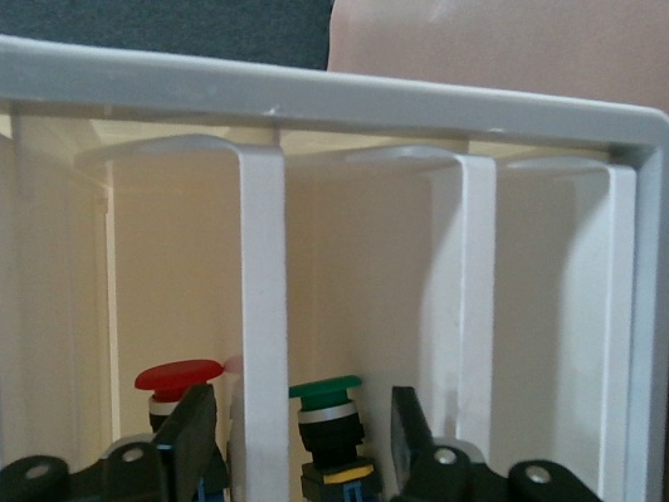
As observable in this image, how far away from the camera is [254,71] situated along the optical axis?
11.7 centimetres

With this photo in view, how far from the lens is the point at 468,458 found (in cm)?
11.6

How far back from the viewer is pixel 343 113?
0.418ft

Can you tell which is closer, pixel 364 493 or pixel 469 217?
pixel 469 217

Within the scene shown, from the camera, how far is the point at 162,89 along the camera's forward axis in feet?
0.362

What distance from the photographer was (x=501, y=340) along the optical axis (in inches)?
8.69

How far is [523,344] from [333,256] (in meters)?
0.099

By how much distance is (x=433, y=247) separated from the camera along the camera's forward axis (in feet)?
0.548

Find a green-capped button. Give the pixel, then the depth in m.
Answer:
[327,403], 0.232 m

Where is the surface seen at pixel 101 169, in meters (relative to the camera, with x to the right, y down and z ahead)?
(-0.107, -0.038, 0.222)

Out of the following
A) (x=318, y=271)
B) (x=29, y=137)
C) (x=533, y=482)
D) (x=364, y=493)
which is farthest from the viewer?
(x=318, y=271)

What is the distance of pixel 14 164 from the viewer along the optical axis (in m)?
0.121

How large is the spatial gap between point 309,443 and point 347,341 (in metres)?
0.050

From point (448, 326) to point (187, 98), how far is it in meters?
0.104

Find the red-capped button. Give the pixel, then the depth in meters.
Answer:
(180, 378), 0.199 meters

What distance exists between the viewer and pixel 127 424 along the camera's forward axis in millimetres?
292

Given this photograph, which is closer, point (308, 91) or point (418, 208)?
point (308, 91)

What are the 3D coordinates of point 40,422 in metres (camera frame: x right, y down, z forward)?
(-0.082, 0.048, 0.135)

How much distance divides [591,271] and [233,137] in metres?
0.142
